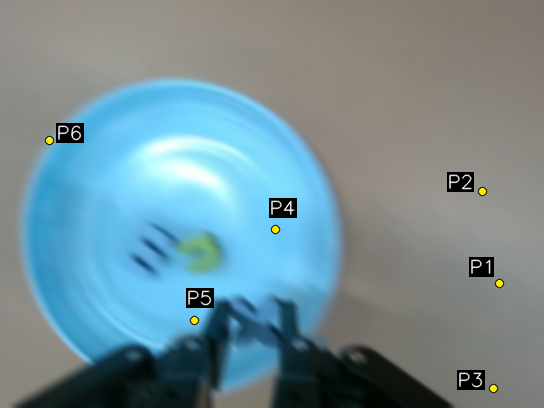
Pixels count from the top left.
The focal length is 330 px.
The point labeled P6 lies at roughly 22.8 cm from the camera.
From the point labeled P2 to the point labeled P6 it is 30.0 cm.
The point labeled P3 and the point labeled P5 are 21.7 cm apart.
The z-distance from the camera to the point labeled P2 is 22.1 cm.
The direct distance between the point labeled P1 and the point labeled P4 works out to 16.0 cm.
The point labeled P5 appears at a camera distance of 22.9 cm.
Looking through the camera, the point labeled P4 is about 21.8 cm away.
